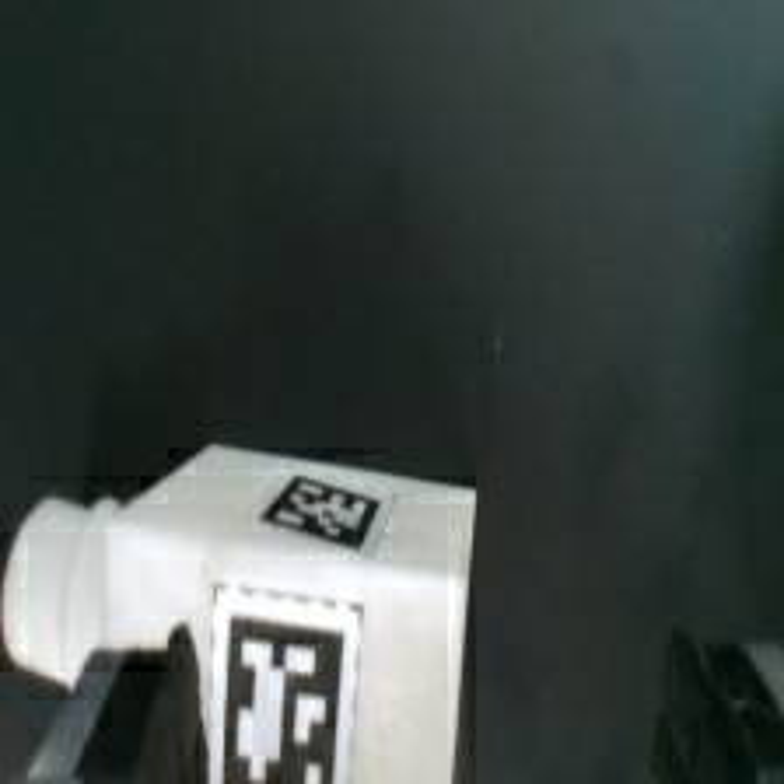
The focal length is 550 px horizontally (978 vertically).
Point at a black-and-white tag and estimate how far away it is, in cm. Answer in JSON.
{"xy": [285, 670], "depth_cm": 9.9}
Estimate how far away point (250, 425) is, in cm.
12.7
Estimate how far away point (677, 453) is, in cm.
13.6
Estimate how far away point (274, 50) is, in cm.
11.9
